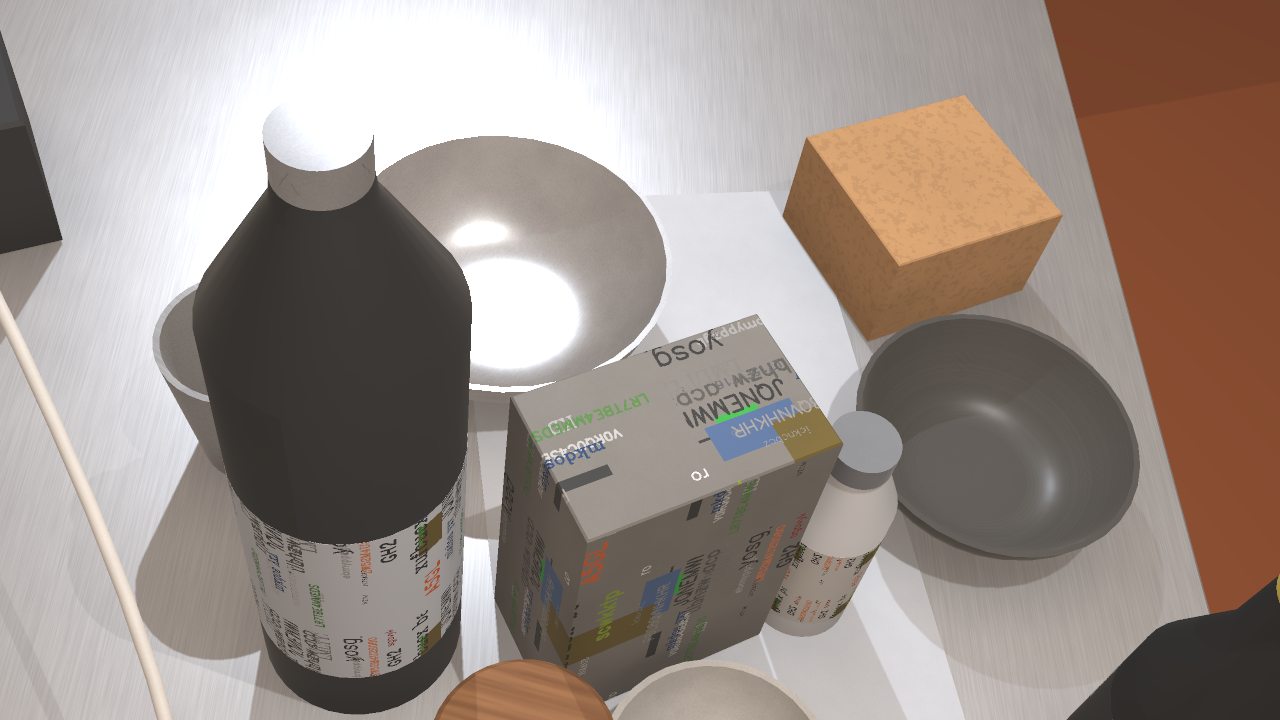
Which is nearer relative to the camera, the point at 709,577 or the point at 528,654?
the point at 709,577

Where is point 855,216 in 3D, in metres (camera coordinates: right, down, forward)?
(0.115, -0.077, 0.733)

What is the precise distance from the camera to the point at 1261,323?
1.78 m

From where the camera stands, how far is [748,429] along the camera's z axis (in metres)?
0.51

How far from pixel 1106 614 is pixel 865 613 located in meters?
0.12

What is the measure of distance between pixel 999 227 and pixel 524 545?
1.080 ft

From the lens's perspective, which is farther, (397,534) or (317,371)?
(397,534)

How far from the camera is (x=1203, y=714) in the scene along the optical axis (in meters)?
0.48

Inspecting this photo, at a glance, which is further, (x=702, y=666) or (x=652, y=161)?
(x=652, y=161)

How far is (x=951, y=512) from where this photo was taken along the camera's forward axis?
696 millimetres

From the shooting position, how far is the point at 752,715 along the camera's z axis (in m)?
0.60

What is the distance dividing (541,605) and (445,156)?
0.28 m

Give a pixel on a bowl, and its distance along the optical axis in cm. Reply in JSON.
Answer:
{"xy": [538, 253], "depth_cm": 76.1}

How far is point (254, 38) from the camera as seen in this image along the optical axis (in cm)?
84.4

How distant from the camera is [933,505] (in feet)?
2.29

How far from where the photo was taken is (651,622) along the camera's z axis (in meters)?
0.57

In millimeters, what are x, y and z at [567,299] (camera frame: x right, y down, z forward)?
(-39, -33, 746)

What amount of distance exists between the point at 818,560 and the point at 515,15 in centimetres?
45.5
